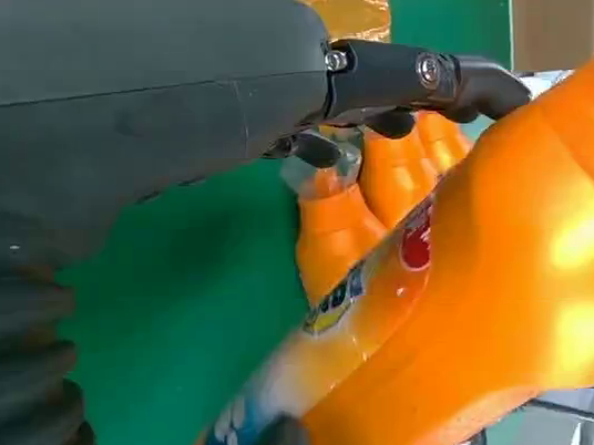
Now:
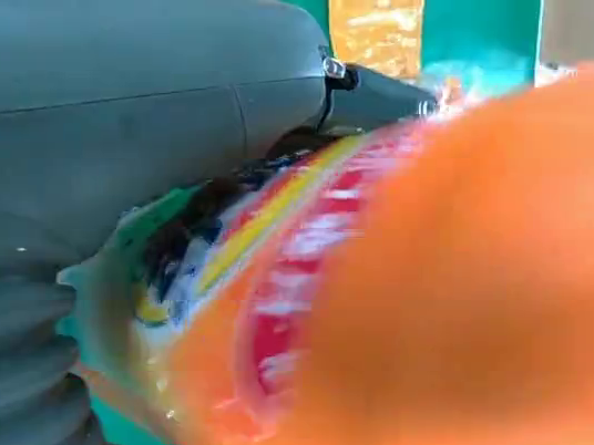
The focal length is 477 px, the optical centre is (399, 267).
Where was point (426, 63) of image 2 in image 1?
hidden
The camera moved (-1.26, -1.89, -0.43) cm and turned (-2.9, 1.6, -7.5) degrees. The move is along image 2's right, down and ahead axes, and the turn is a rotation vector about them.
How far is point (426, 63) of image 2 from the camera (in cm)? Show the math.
In image 1: hidden, so can't triangulate
Estimated depth ≈ 49.4 cm
